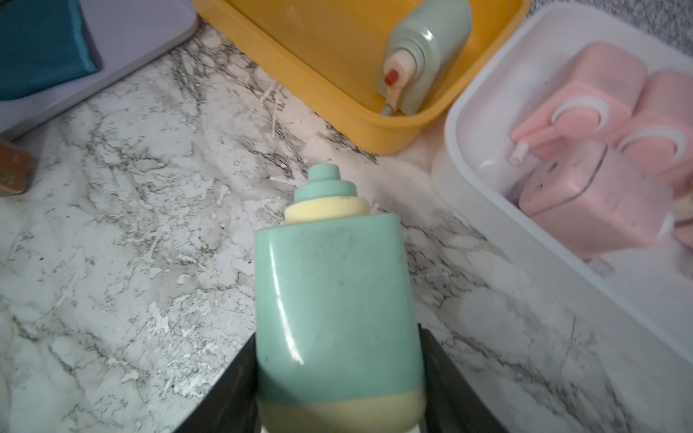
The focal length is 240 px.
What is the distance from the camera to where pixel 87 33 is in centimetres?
29.8

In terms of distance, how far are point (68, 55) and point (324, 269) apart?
40.5 cm

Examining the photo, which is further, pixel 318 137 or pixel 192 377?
pixel 318 137

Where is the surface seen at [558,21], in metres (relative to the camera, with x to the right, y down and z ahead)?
(0.225, -0.179, 0.245)

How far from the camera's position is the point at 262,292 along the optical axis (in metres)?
0.078

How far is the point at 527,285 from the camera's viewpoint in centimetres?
22.2

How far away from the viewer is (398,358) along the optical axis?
0.072 metres

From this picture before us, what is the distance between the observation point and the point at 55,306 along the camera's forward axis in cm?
20.1

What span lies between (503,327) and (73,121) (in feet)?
1.555

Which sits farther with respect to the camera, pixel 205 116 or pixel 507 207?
pixel 205 116

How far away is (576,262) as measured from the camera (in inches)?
6.50

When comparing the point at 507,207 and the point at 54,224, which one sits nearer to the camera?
the point at 507,207

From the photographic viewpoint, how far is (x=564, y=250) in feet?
0.546

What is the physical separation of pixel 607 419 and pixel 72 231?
478mm

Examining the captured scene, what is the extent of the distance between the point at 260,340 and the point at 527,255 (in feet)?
0.699

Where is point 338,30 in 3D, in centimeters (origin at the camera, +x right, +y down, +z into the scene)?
(0.1, -22.7, 32.7)

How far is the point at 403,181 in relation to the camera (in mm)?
254

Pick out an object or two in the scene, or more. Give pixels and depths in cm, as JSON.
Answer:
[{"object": "mint green pencil sharpener", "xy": [329, 281], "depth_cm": 7.4}]
